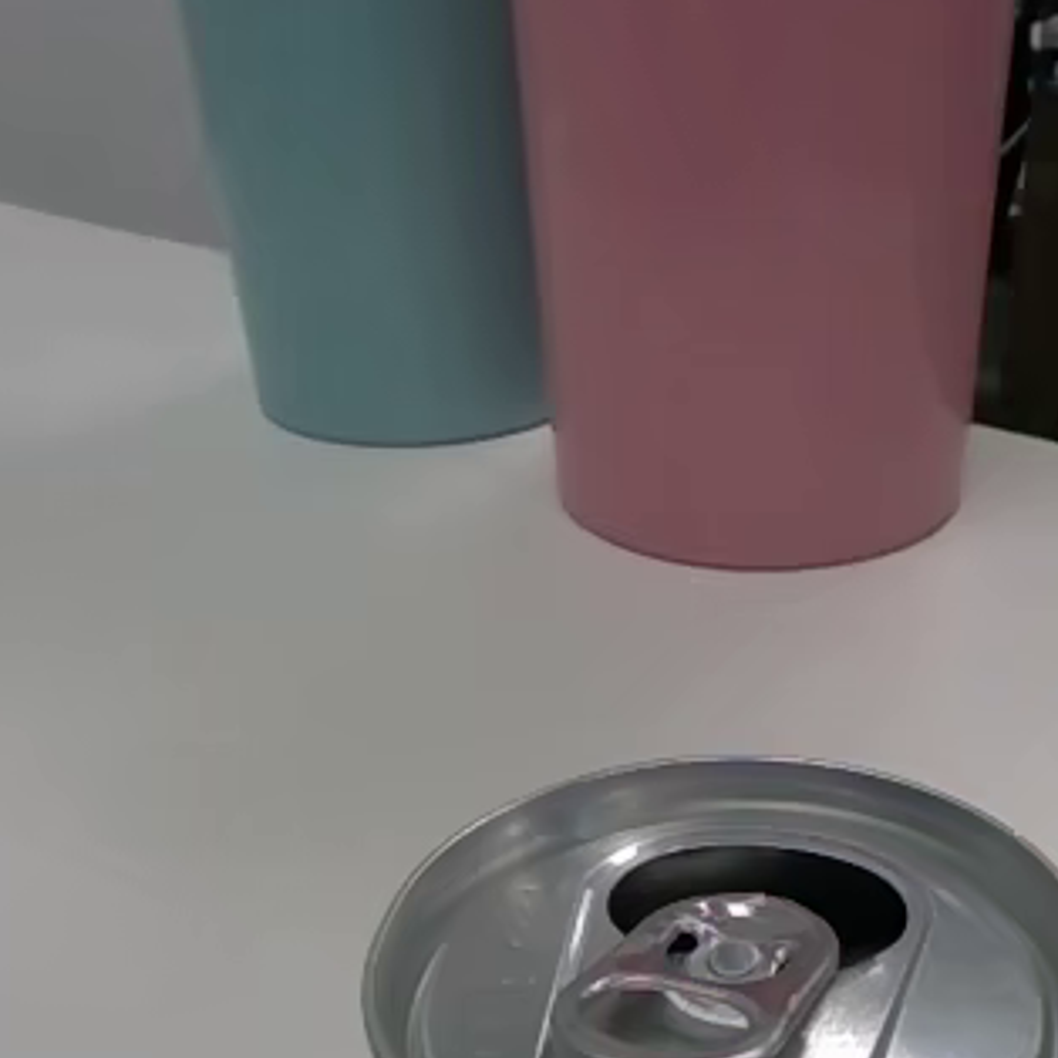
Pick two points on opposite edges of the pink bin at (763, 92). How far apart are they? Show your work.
Physical size ≈ 14.2 cm
Opposite edges: (529, 179), (994, 164)
Apparent size = √((994 - 529)² + (179 - 164)²) = 465 px
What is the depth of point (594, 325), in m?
0.409
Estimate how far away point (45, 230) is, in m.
0.830
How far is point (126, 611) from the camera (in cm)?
40.7
